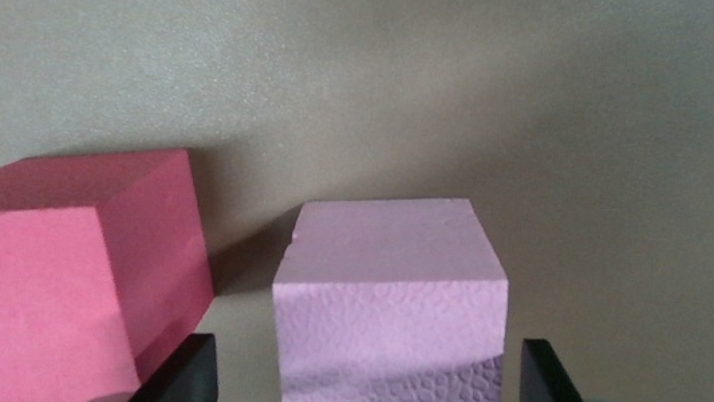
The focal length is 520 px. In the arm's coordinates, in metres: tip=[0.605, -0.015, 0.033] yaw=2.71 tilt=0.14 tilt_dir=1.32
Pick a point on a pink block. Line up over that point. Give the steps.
Pink block: at (391, 330)
Where the gripper would land: (369, 365)
Offset right in the image ≈ 0.008 m
Offset up in the image ≈ 0.026 m
Image right, in the arm's axes = (cos(yaw), sin(yaw)) = (cos(2.71), sin(2.71)) = (-0.908, 0.418)
Image up, in the arm's axes = (-sin(yaw), cos(yaw)) = (-0.418, -0.908)
Move = offset right · image right + offset up · image up = 0.008 · (-0.908, 0.418) + 0.026 · (-0.418, -0.908) = (-0.018, -0.020) m
Target = tip + move = (0.605, -0.015) + (-0.018, -0.020) = (0.587, -0.035) m
Distance to move = √((-0.018)² + (-0.020)²) = 0.027 m
Lined up before the move (within 0.02 m)? 0.027 ≥ 0.02, so no
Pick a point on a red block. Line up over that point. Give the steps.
Red block: at (78, 284)
Where the gripper would land: (369, 365)
Offset right in the image ≈ -0.071 m
Offset up in the image ≈ 0.041 m
Image right, in the arm's axes = (cos(yaw), sin(yaw)) = (cos(2.71), sin(2.71)) = (-0.908, 0.418)
Image up, in the arm's axes = (-sin(yaw), cos(yaw)) = (-0.418, -0.908)
Move = offset right · image right + offset up · image up = -0.071 · (-0.908, 0.418) + 0.041 · (-0.418, -0.908) = (0.047, -0.067) m
Target = tip + move = (0.605, -0.015) + (0.047, -0.067) = (0.652, -0.082) m
Distance to move = √(0.047² + (-0.067)²) = 0.082 m
Lined up before the move (within 0.02 m)? 0.082 ≥ 0.02, so no
